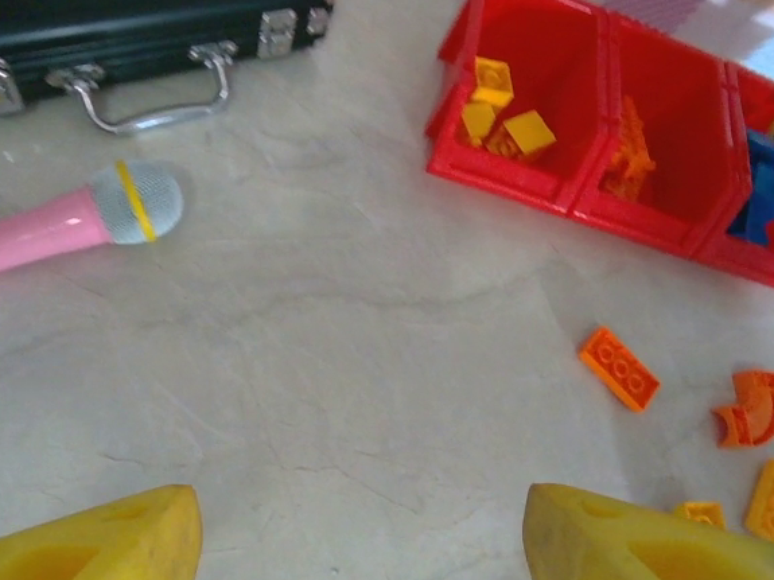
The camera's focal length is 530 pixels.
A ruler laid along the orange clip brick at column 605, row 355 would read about 6 cm.
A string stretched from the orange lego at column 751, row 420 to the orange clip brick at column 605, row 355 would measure 14 cm.
